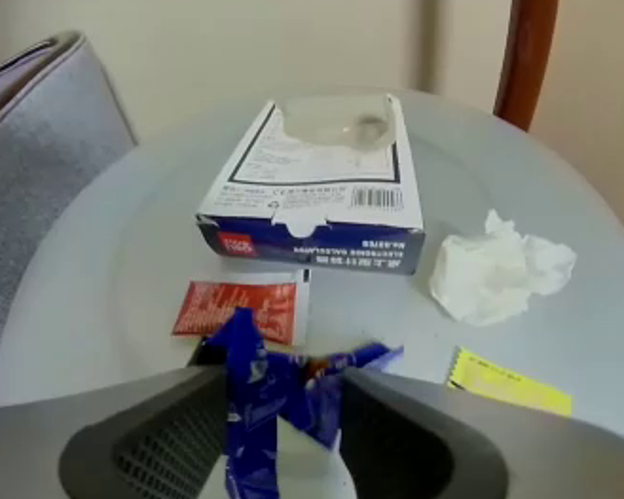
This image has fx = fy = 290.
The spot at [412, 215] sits 0.138m from the camera.
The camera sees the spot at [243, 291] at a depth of 0.159m.
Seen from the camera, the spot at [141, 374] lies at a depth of 0.136m.
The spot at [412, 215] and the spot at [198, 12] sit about 0.615m from each other.
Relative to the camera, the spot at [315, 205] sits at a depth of 0.149m.
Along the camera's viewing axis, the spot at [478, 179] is 0.210m out.
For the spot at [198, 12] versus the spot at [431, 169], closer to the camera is the spot at [431, 169].
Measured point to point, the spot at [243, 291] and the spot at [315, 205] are 0.063m apart.
